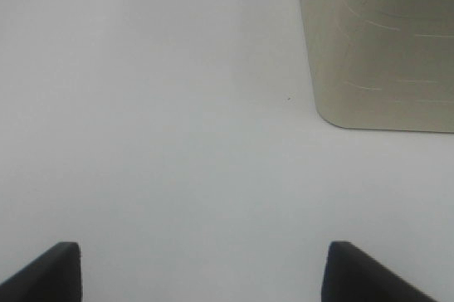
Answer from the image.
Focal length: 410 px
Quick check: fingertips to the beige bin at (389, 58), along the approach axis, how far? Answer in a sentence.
The forward distance from the fingertips along the tool axis to the beige bin at (389, 58) is 246 mm.

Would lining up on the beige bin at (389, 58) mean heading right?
Yep

